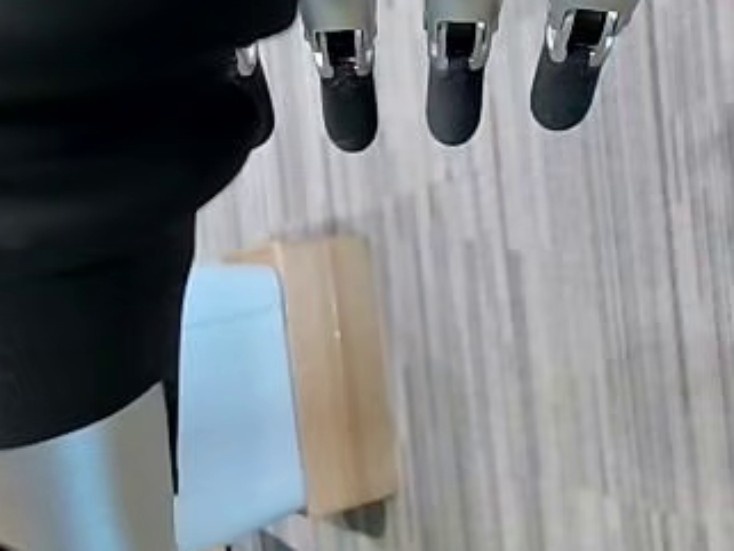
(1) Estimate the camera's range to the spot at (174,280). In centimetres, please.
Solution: approx. 7.2 centimetres
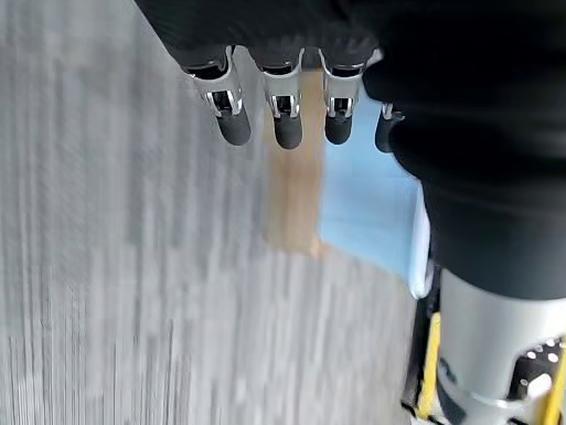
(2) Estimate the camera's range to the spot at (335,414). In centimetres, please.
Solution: approx. 129.4 centimetres
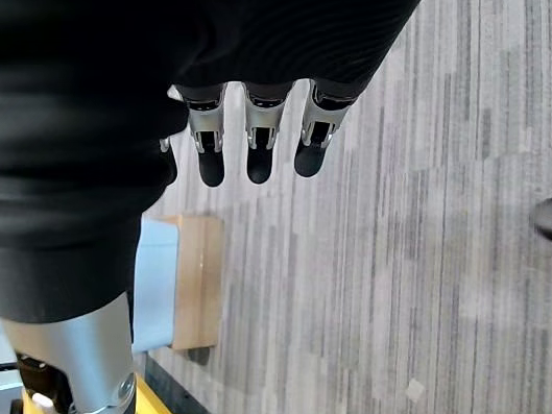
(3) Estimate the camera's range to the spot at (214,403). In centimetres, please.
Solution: approx. 96.7 centimetres
